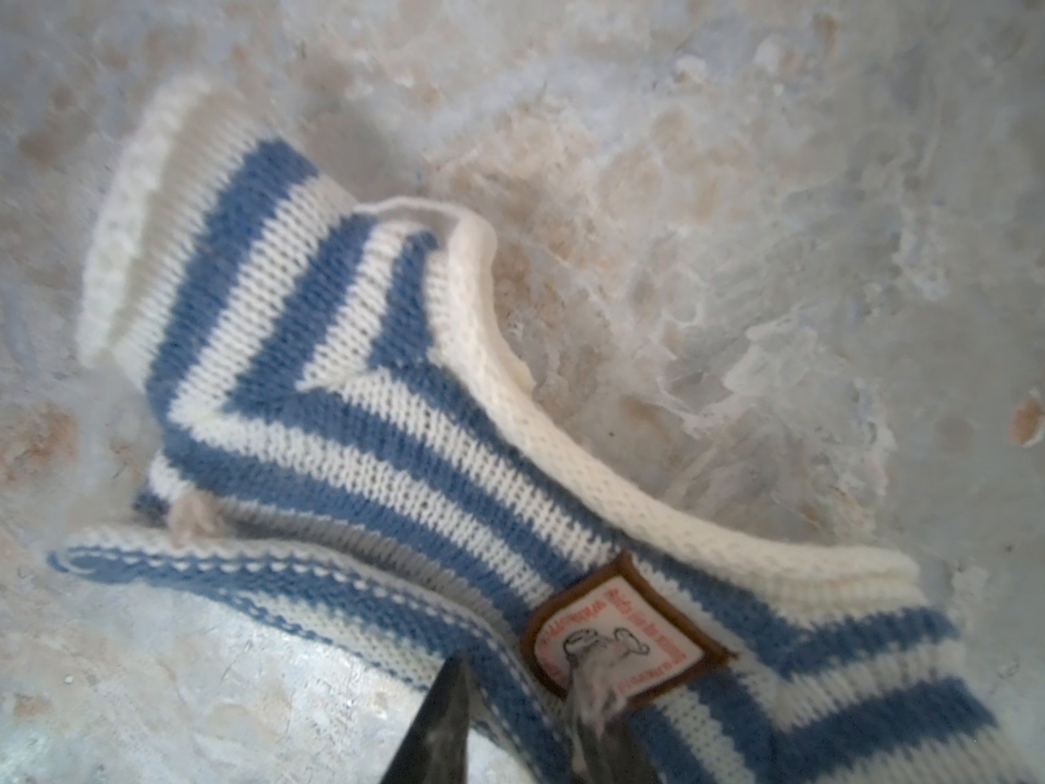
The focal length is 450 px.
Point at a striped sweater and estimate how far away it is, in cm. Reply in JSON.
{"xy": [292, 313], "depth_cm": 7.5}
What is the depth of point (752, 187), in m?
0.095
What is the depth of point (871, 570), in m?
0.080
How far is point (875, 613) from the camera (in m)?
0.080
